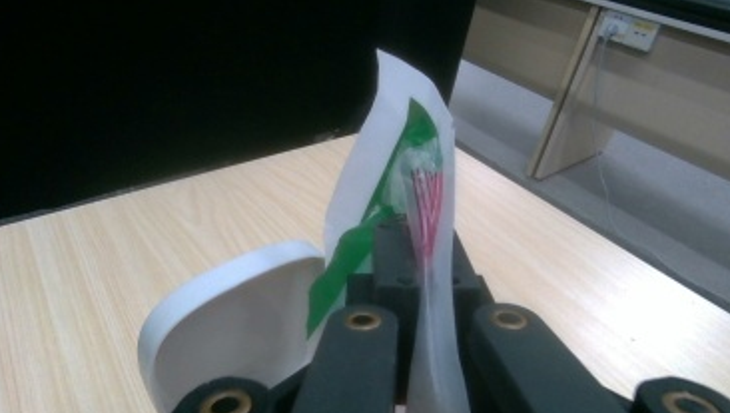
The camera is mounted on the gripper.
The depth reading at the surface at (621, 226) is 63.8 inches.
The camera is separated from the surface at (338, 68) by 31.4 inches.
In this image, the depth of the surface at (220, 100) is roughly 26.8 inches.
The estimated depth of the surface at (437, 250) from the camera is 3.5 inches.
